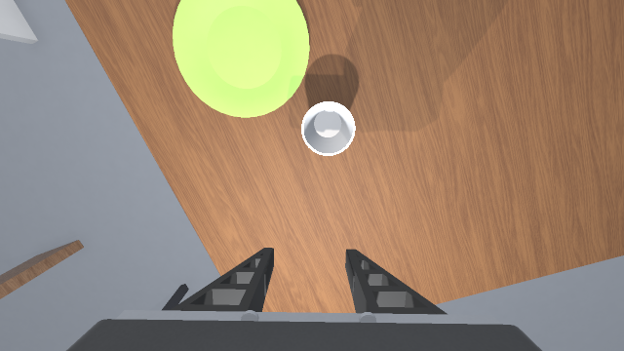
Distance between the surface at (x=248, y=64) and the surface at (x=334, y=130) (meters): 0.17 m
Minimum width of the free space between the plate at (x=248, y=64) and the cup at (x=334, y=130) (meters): 0.04 m
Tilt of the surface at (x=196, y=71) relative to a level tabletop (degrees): 23°
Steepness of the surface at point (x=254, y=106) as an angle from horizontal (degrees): 23°
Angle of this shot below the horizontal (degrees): 73°
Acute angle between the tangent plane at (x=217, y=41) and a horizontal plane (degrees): 0°
